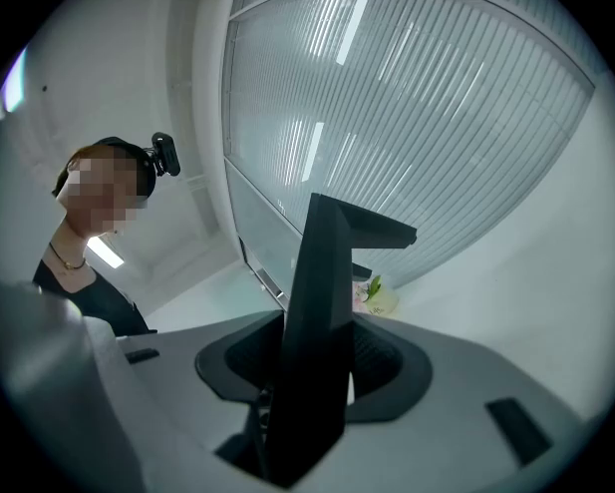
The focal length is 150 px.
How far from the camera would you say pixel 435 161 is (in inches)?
10.81

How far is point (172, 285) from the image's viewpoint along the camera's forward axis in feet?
7.334

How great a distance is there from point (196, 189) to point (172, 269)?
1693mm

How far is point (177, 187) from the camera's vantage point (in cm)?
169.0

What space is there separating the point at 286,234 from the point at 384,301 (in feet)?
2.229

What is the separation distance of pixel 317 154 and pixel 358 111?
8.41 inches

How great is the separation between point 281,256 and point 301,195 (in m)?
0.610

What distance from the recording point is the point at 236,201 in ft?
4.436

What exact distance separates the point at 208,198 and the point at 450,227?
2.942 m

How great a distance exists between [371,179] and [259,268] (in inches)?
94.46

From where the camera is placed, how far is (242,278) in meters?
2.457

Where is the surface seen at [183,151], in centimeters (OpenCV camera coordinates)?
(-164.7, -124.4, 145.4)

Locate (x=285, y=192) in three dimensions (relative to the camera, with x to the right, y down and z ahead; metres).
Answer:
(-0.115, -0.283, 0.753)

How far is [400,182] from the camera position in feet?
1.204

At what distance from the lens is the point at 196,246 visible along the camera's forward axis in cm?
265.8

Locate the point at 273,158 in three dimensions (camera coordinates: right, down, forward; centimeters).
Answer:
(-17.3, -44.7, 68.7)

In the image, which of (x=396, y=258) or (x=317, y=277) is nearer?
(x=317, y=277)

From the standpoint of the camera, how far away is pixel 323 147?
47.6cm

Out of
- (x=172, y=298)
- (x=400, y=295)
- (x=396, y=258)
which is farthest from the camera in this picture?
(x=172, y=298)

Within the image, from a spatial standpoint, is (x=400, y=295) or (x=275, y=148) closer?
(x=400, y=295)

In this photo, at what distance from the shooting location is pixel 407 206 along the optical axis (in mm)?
386

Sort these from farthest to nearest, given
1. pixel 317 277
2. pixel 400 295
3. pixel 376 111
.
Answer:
pixel 400 295 → pixel 376 111 → pixel 317 277

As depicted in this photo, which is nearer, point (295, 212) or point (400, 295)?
point (400, 295)
